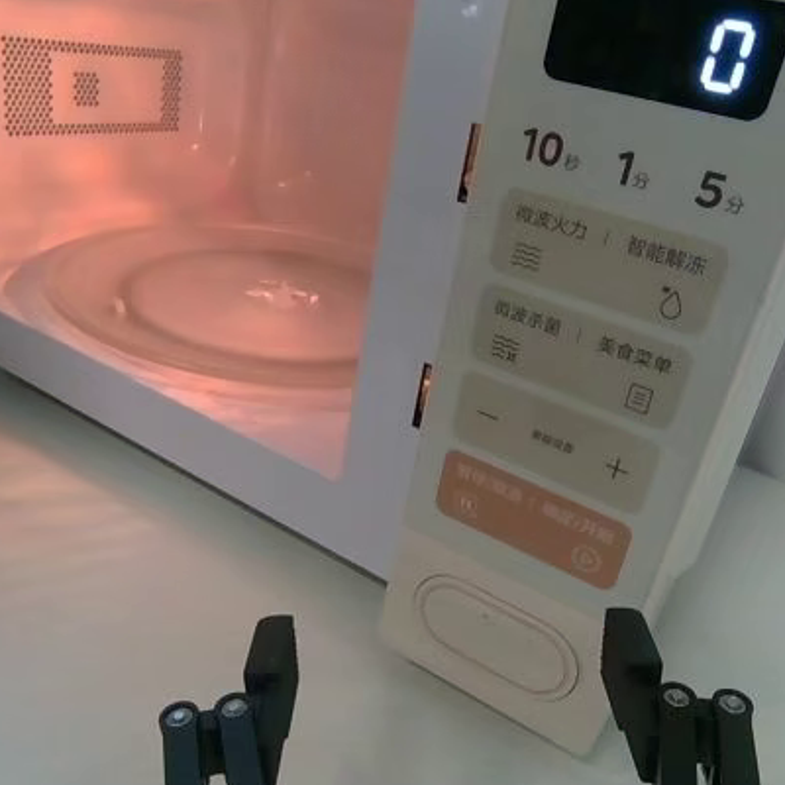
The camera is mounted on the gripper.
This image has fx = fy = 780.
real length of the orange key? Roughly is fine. Roughly 6 centimetres at its longest.
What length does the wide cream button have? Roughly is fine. It's about 6 centimetres long.
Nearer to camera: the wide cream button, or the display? The display, I think.
